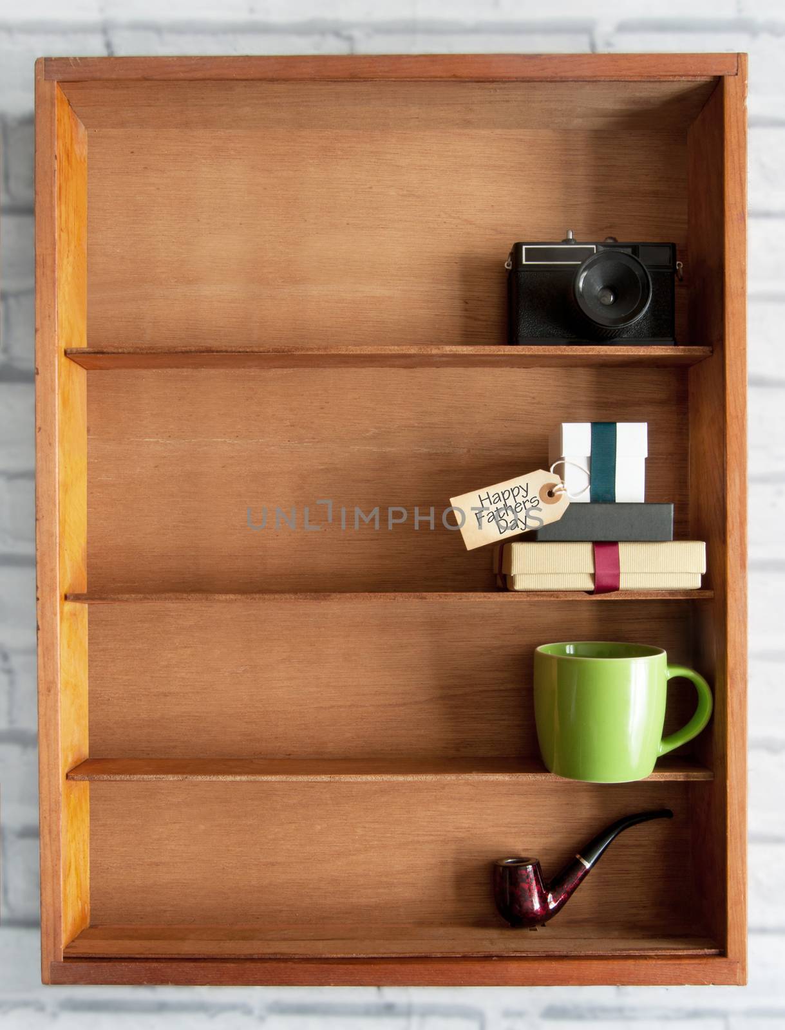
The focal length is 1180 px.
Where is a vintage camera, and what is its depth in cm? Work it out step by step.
Location: (592, 291)
Edges: (510, 293), (673, 291)
Size in the image = √((673 - 510)² + (293 - 291)²) = 163 px
Physical size ≈ 11.3 cm
Distance from the camera = focal length × physical size / size in the image = 1180 × 11.3 / 163 = 81.8 cm
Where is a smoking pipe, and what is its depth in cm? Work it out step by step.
Location: (558, 891)
Edges: (498, 908), (669, 808)
Size in the image = √((669 - 498)² + (908 - 808)²) = 198 px
Physical size ≈ 13.8 cm
Distance from the camera = focal length × physical size / size in the image = 1180 × 13.8 / 198 = 82.2 cm
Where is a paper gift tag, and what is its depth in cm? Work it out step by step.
Location: (509, 508)
Edges: (458, 524), (566, 492)
Size in the image = √((566 - 458)² + (524 - 492)²) = 113 px
Physical size ≈ 7.5 cm
Distance from the camera = focal length × physical size / size in the image = 1180 × 7.5 / 113 = 78.3 cm
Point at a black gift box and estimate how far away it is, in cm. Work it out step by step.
Location: (610, 523)
Edges: (535, 530), (673, 519)
Size in the image = √((673 - 535)² + (530 - 519)²) = 138 px
Physical size ≈ 9.3 cm
Distance from the camera = focal length × physical size / size in the image = 1180 × 9.3 / 138 = 79.5 cm
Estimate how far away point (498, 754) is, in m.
0.86
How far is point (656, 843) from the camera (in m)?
0.86
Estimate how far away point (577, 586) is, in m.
0.79
